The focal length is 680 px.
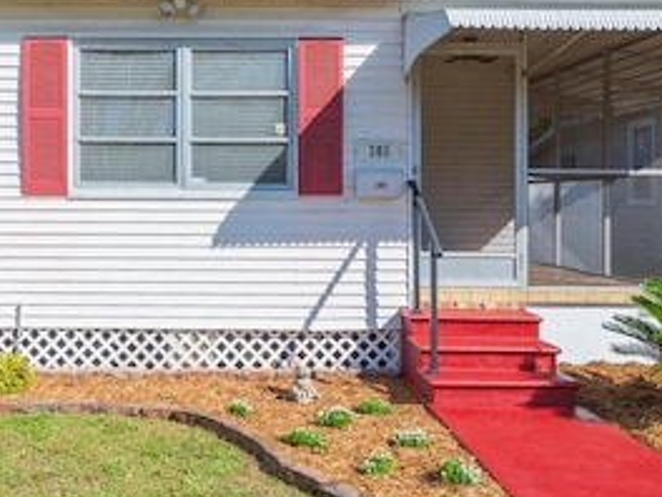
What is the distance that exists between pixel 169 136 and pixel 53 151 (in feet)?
3.37

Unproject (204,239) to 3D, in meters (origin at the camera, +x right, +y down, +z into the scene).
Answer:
(-1.15, -0.09, 5.90)

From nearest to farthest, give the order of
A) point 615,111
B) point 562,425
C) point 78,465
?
point 78,465 → point 562,425 → point 615,111

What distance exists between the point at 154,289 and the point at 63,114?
1749mm

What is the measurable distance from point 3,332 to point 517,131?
4916mm

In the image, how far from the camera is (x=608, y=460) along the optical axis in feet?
14.9

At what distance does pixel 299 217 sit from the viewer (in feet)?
19.8

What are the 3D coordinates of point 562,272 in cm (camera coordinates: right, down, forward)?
(217, 20, 726)

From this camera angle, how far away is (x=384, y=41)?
6.04 meters

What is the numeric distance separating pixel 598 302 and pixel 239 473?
12.2 ft

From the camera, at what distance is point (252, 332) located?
607cm

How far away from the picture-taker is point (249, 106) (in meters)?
5.91

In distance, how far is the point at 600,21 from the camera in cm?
548

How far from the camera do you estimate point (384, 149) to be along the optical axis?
609cm

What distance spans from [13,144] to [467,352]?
416 centimetres

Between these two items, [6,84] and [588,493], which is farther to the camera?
[6,84]

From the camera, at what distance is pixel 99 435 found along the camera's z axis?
4428 mm

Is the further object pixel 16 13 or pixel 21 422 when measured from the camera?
pixel 16 13

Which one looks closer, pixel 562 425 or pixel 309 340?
pixel 562 425

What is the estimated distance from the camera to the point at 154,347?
5936 mm

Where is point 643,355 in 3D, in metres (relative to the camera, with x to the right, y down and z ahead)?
(2.60, 0.89, 6.62)

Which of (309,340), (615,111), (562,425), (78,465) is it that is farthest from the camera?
(615,111)

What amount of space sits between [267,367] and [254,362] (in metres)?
0.12
